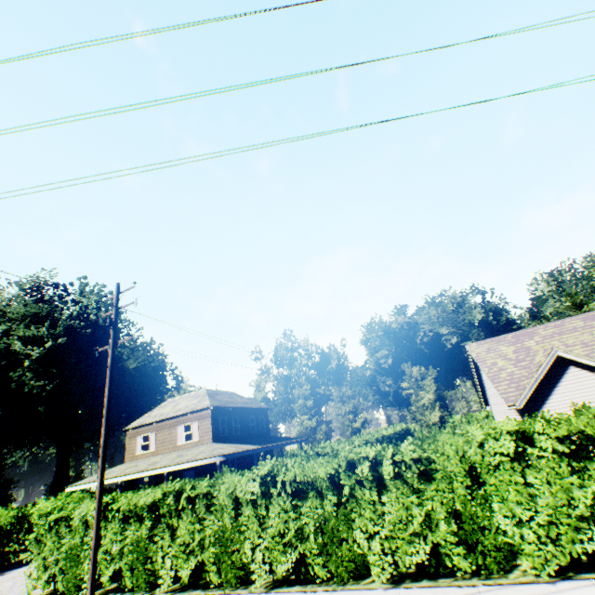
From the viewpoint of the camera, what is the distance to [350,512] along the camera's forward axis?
29.6 feet

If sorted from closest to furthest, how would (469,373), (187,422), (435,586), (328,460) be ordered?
(435,586), (328,460), (187,422), (469,373)

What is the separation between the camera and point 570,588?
20.0 feet

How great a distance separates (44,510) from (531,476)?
1868cm

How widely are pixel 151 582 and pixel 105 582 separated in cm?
160

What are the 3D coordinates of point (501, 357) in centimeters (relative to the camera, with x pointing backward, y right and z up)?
(-1927, 1322, -388)

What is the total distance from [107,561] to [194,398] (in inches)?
712

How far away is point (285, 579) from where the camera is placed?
936 cm

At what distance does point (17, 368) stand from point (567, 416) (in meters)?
61.2

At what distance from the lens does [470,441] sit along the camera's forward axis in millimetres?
8125

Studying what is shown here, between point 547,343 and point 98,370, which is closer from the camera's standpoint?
point 547,343

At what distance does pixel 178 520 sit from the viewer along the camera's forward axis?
11.7 metres

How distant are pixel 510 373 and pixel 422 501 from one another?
13.4m

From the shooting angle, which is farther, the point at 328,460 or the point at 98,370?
the point at 98,370

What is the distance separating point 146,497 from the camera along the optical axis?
11430 mm

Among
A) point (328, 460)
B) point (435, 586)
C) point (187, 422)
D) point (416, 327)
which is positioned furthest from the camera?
point (416, 327)

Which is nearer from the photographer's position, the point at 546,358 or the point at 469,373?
the point at 546,358

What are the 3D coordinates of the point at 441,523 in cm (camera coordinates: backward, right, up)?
(-769, 371, -585)

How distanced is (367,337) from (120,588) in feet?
178

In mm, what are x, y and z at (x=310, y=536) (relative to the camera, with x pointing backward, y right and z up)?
(-8812, 399, -7091)

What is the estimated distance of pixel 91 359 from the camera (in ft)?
147

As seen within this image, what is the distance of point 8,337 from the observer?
46.3 meters

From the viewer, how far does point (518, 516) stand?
7.21 metres
